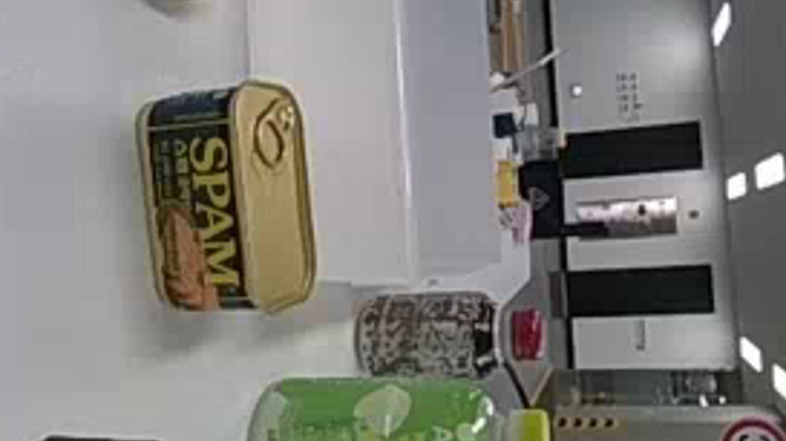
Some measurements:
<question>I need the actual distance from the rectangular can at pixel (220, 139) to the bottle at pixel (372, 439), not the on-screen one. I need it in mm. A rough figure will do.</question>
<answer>166 millimeters</answer>
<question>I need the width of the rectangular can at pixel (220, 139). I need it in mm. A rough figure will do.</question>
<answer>71 millimeters</answer>
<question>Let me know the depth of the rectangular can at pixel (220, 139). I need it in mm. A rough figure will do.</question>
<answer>261 millimeters</answer>
